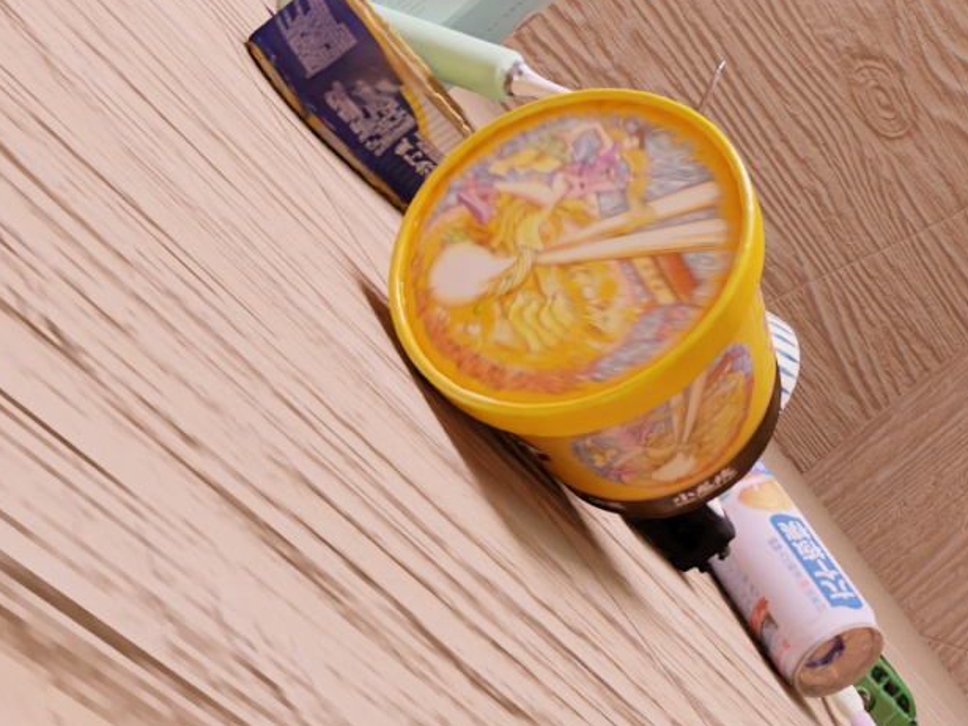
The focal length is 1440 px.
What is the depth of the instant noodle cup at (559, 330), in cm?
48.6
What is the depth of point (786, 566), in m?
0.69
